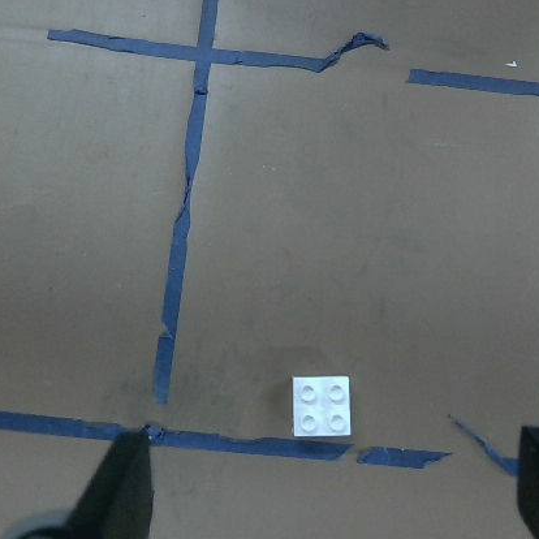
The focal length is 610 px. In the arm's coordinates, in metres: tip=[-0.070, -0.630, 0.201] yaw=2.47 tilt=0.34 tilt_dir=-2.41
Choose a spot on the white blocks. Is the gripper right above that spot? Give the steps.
White blocks: pixel (324, 404)
Spot straight below the gripper: (292, 404)
Gap right in the image: about 0.018 m
Gap up in the image: about -0.001 m
Image right, in the arm's axes = (cos(yaw), sin(yaw)) = (cos(2.47), sin(2.47)) = (-0.783, 0.622)
Image up, in the arm's axes = (-sin(yaw), cos(yaw)) = (-0.622, -0.783)
Move = gap right * image right + gap up * image up = 0.018 * (-0.783, 0.622) + (-0.001) * (-0.622, -0.783) = (-0.013, 0.012) m
Target = tip + move = (-0.070, -0.630) + (-0.013, 0.012) = (-0.083, -0.618) m
Distance to move = sqrt((-0.013)^2 + 0.012^2) = 0.018 m
Lined up (within 0.02 m)? 0.018 < 0.02, so yes
